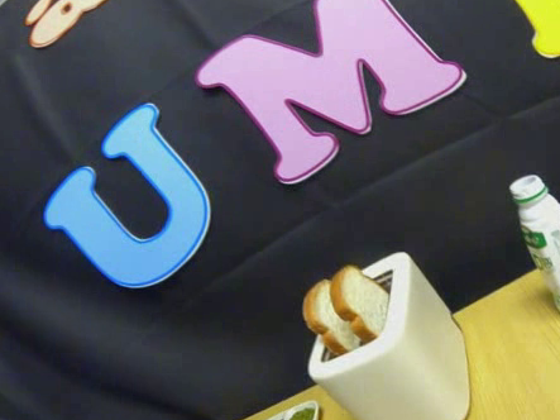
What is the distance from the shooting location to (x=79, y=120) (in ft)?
2.317

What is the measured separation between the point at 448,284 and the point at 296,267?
0.271 m

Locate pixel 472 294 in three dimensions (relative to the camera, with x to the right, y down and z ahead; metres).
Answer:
(0.342, 0.163, 0.657)

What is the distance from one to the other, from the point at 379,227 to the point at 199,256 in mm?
319

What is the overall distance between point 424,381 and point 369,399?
0.060 metres

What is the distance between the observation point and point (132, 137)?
697mm

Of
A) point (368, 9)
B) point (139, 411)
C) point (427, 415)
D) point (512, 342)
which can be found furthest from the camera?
point (139, 411)

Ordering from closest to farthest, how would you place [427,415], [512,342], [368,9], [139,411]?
[427,415]
[512,342]
[368,9]
[139,411]

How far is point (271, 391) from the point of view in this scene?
0.734 m

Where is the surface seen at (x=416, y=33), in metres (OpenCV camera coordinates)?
(0.198, -0.355, 0.613)

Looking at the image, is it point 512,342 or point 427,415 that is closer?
point 427,415

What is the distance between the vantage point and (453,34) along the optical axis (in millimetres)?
604

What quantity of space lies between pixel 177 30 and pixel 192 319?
60.5 centimetres

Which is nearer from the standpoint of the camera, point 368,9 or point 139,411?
point 368,9

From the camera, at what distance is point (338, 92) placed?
647mm

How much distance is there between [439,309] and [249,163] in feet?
1.314

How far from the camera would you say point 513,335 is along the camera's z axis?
44.4 cm

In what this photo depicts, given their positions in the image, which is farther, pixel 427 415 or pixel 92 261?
pixel 92 261

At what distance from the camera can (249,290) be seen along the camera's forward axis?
2.344 ft

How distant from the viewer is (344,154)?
25.98 inches

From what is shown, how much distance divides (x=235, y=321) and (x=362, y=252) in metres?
0.272

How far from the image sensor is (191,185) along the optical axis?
2.289 ft

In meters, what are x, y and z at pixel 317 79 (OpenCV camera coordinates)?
(0.048, -0.249, 0.649)
